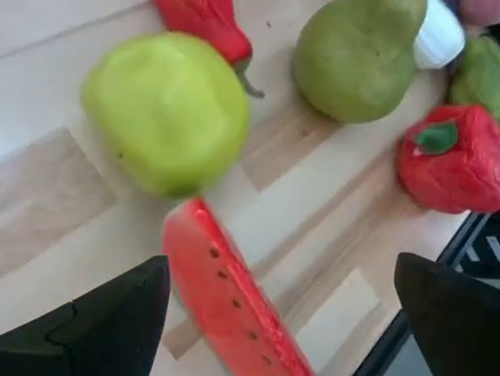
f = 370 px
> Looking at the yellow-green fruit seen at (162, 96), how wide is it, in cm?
The yellow-green fruit seen at (162, 96): about 6.4 centimeters.
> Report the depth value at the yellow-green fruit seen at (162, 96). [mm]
Approximately 146 millimeters.
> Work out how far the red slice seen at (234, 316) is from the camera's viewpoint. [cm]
Looks like 16.6 centimeters.
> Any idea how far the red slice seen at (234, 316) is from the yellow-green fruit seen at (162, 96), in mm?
I get 99 millimeters.
